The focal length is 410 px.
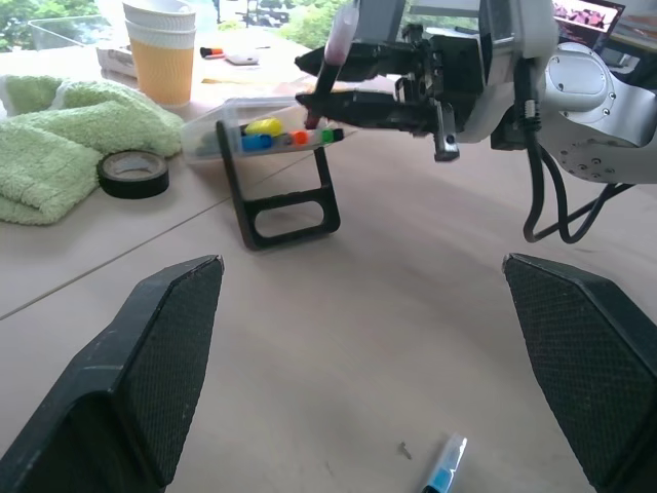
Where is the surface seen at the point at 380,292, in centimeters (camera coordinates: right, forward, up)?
(3.4, 27.4, -2.9)

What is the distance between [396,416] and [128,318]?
0.560 feet

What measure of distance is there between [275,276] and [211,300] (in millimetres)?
180

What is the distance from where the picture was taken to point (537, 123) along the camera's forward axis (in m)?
0.18

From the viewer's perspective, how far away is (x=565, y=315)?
7.6cm

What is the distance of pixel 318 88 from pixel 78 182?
0.615 ft

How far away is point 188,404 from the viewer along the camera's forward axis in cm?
7.6

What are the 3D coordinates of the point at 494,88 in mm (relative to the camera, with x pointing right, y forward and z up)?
(87, 213, 85)

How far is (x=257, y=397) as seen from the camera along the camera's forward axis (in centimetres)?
19.8

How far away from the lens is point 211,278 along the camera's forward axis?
0.09m

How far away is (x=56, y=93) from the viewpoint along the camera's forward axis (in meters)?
0.33

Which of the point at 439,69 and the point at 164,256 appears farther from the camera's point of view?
the point at 164,256

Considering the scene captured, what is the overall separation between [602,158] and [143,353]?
0.29 metres

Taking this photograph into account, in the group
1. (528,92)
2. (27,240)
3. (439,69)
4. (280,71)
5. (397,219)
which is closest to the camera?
(528,92)

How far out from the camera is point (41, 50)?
0.47m

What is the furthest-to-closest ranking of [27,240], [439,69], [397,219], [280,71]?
[280,71], [397,219], [27,240], [439,69]

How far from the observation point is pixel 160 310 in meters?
0.07

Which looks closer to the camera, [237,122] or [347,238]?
[237,122]

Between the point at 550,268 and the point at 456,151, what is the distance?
0.14 meters

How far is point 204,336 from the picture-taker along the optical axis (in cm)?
8.7

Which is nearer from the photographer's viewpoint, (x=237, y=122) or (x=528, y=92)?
(x=528, y=92)

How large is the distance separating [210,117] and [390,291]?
0.573ft

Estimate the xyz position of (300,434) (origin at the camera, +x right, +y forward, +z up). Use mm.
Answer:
(-14, 188, -87)
